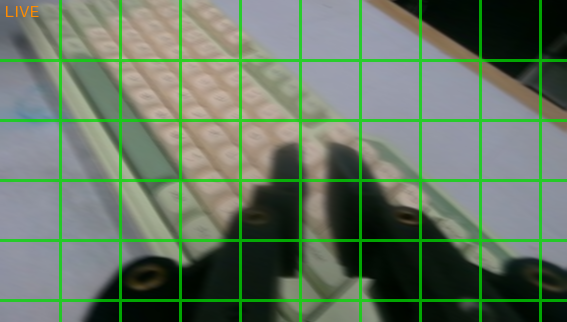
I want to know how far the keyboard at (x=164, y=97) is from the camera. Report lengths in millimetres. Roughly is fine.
199mm
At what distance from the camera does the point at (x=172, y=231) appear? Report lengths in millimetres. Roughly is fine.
151mm
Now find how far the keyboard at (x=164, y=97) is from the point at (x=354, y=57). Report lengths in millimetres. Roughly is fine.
212mm
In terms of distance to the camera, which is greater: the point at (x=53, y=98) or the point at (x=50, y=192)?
the point at (x=53, y=98)
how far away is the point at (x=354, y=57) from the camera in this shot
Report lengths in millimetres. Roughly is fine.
328mm
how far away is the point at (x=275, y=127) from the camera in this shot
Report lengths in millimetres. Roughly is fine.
193mm
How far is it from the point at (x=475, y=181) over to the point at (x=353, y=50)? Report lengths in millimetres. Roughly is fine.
182mm
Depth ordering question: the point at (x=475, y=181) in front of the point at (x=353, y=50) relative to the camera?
yep
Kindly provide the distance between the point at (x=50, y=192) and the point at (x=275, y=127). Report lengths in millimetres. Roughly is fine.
132mm
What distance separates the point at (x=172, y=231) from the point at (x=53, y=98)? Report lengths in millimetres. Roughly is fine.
145mm
